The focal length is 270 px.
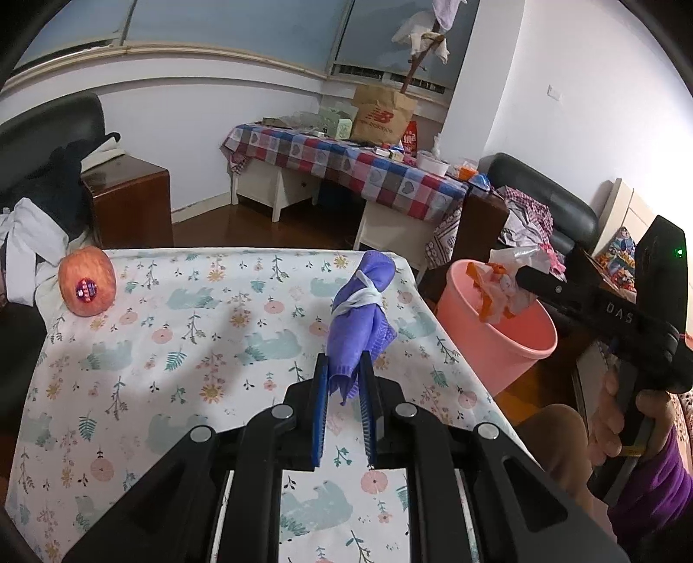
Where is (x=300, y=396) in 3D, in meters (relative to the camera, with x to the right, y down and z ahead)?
(-0.016, 0.038, 0.093)

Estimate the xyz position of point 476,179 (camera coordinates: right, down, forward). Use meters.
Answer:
(0.655, -0.574, 1.126)

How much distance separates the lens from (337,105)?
50.50 inches

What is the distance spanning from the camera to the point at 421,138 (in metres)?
1.538

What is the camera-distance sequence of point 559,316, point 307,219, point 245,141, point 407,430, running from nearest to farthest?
1. point 407,430
2. point 559,316
3. point 245,141
4. point 307,219

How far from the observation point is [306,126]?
4.333 feet

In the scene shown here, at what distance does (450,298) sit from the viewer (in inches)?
14.20

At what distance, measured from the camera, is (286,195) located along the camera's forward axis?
1.457 metres

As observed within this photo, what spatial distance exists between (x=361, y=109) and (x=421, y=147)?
540 millimetres

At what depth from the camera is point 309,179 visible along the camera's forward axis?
1.575m

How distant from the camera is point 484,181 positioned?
1112mm

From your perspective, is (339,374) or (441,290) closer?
(339,374)

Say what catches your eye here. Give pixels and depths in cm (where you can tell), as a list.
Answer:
- bag [503,282]: 17.8 cm
- rolled purple cloth [362,312]: 13.9 cm
- pink bin [498,342]: 29.4 cm
- floral table [182,329]
- checkered table [347,160]: 109.3 cm
- sticker [87,286]

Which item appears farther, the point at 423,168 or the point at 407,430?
the point at 423,168

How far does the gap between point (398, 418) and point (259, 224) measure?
152.6 cm

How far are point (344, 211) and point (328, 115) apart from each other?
0.709 metres

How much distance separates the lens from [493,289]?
6.92 inches

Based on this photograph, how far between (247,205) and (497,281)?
1.708 metres
